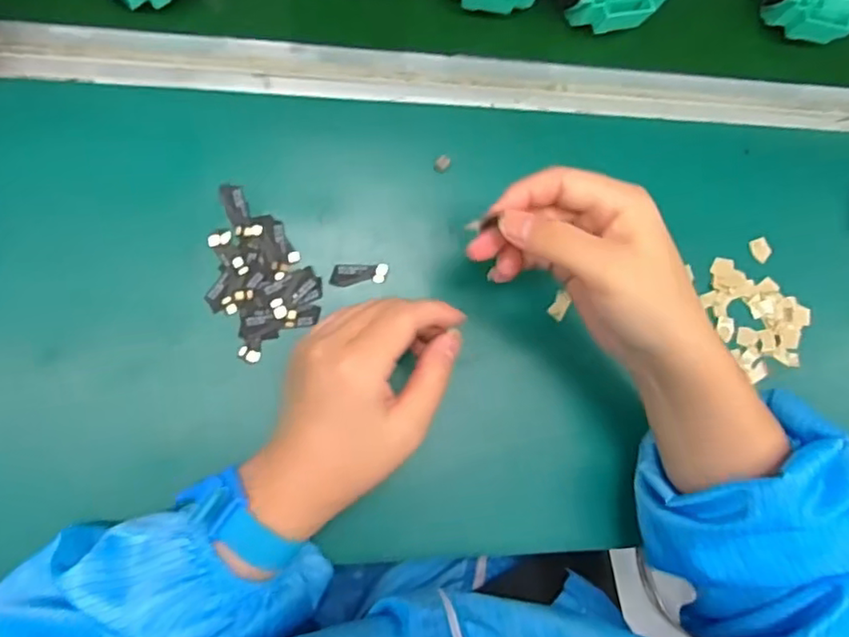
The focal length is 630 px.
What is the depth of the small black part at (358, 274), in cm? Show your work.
Opposite edges: (329, 276), (388, 275)
Actual span ~ 3.8 cm
Span in pixels = sqrt((388 - 329)**2 + (276 - 275)**2) = 59 px
Depth = focal length * actual span / span in pixels = 630 * 3.8 / 59 = 40.6 cm
